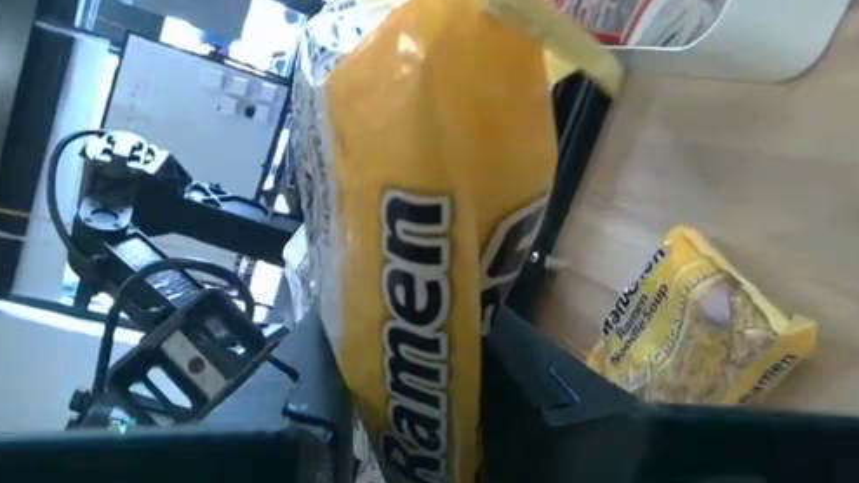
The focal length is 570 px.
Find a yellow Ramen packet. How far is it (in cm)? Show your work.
Position in the image: (701, 344)
Edges: (628, 287), (765, 392)
Apparent size = √((765 - 628)² + (392 - 287)²) = 173 px
Physical size ≈ 9.9 cm
Depth = focal length · physical size / apparent size = 570 · 9.9 / 173 = 32.6 cm
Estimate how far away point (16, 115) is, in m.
2.88
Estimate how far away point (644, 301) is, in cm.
36.9
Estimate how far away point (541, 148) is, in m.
0.07
